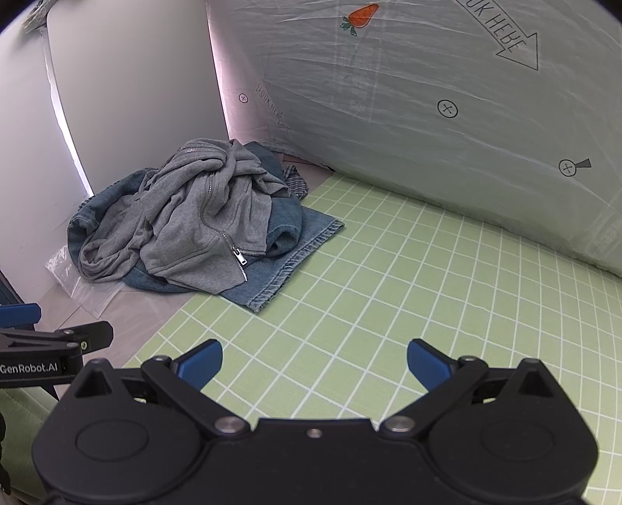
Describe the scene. A pile of clothes, with a grey zip-up garment on top of blue denim, lies at the edge of a light green surface with a white grid. Behind it hangs a pale sheet with printed symbols, including a carrot. A black gripper with blue-tipped fingers is in the foreground.
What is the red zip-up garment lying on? It's grey, not red, and lies on blue denim.
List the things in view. Grey zip-up garment, blue denim, green grid surface, printed pale sheet, clear plastic, black gripper with blue tips
Are the camera and the hoodie at (194, 225) more than 50cm apart? Write 1 for yes and 0 for no. 0
